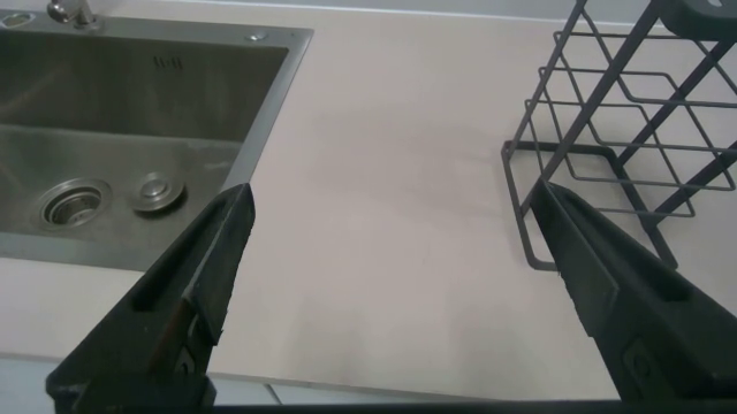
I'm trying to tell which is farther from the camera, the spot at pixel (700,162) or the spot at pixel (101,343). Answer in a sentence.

Between the spot at pixel (700,162) and the spot at pixel (101,343), the one lying at greater depth is the spot at pixel (700,162).

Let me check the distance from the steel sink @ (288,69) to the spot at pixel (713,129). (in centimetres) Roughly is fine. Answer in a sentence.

As the crow flies, the steel sink @ (288,69) to the spot at pixel (713,129) is 56 centimetres.

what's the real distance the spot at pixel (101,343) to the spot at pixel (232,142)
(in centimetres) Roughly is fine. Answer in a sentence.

A string stretched from the spot at pixel (101,343) to the spot at pixel (232,142) would measure 65 centimetres.

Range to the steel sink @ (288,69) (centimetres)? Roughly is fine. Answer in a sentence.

The camera sees the steel sink @ (288,69) at a depth of 52 centimetres.

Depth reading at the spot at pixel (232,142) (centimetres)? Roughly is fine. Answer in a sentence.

In this image, the depth of the spot at pixel (232,142) is roughly 67 centimetres.

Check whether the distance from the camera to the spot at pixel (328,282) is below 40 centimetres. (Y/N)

Y

